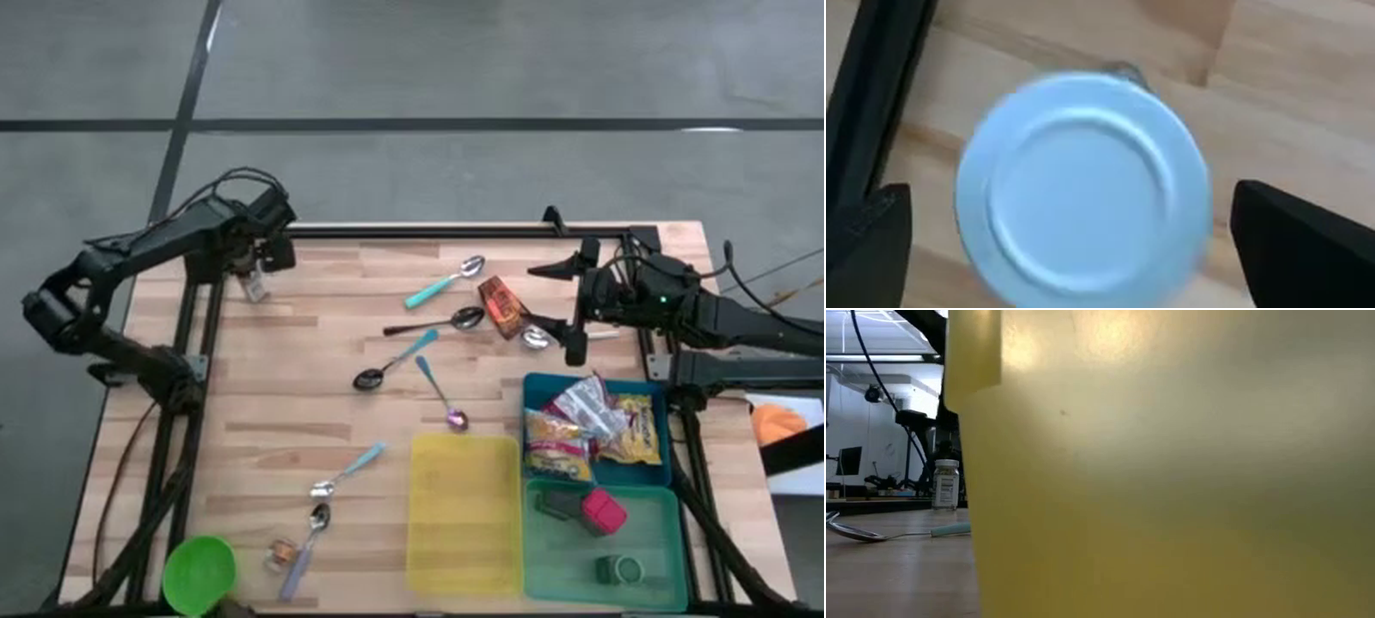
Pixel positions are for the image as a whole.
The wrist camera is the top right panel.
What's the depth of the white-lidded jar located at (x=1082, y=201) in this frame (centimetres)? 9.8 cm
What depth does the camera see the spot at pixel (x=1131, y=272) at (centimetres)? 10.1 cm
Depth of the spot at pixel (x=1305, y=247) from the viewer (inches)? 3.5 in
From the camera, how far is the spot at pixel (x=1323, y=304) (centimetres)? 8.6 cm
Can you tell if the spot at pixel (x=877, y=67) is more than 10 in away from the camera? No
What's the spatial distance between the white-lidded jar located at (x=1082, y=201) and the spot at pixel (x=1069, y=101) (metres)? 0.017 m
